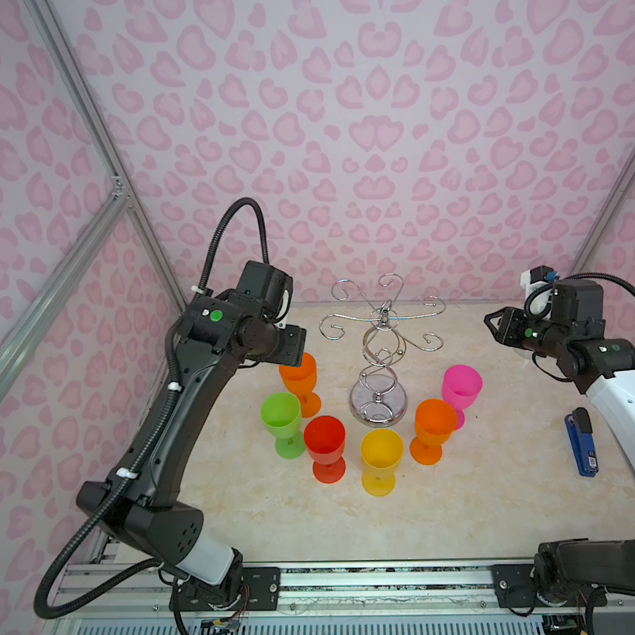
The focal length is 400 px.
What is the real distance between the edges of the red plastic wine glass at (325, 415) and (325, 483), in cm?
19.3
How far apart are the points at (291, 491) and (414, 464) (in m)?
0.282
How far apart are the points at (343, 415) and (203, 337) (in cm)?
58.0
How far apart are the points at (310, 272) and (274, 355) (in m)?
0.585
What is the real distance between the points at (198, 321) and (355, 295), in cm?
80.1
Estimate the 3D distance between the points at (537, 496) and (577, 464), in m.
0.130
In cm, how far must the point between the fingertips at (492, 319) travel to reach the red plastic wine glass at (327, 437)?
40.3
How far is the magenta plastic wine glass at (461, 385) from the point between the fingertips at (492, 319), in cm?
18.5
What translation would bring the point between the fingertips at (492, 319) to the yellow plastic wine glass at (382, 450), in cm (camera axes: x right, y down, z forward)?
-21.6, 26.6, 2.9
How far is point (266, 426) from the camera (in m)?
0.801
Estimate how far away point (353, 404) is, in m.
0.985
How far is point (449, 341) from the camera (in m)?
1.137
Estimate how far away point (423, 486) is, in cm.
87.8
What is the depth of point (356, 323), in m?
0.750
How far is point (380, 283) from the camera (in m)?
0.825
